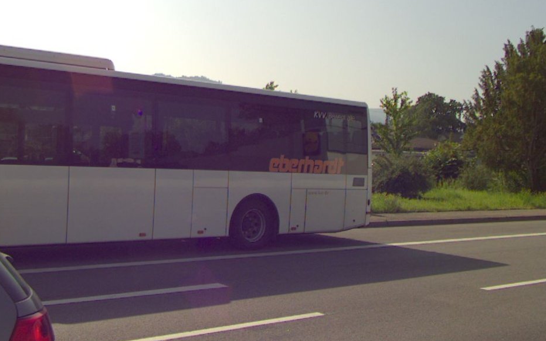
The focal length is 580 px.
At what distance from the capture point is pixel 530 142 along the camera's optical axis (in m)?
31.0

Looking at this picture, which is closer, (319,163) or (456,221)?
(319,163)

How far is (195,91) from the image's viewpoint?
1007 cm

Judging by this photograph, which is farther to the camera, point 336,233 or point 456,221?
point 456,221

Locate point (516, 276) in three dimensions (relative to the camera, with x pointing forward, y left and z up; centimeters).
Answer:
(904, -341, -146)

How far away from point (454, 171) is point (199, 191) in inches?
1081

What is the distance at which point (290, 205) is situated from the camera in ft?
38.1

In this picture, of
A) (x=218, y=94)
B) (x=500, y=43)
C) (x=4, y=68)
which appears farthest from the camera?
(x=500, y=43)

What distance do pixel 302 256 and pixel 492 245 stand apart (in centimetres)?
461

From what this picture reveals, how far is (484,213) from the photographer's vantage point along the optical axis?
20.6 meters

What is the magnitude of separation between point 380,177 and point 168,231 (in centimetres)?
1614

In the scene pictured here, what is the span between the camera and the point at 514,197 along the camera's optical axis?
25612 mm

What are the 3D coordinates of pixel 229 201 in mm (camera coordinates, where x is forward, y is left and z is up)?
(10590, 810, -542)

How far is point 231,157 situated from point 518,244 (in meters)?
6.55

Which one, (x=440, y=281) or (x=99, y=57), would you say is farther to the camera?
(x=99, y=57)

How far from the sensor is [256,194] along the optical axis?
38.1 ft

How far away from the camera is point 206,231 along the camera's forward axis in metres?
10.4

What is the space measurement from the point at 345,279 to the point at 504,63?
984 inches

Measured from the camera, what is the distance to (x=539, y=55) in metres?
29.4

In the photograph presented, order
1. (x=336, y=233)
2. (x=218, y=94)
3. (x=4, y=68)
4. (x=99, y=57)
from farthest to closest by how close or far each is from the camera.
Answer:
(x=336, y=233) > (x=218, y=94) > (x=99, y=57) > (x=4, y=68)

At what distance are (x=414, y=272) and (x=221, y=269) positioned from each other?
290 centimetres

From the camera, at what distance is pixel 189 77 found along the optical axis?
10032 mm

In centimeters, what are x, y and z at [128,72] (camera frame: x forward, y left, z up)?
(923, 236, 155)
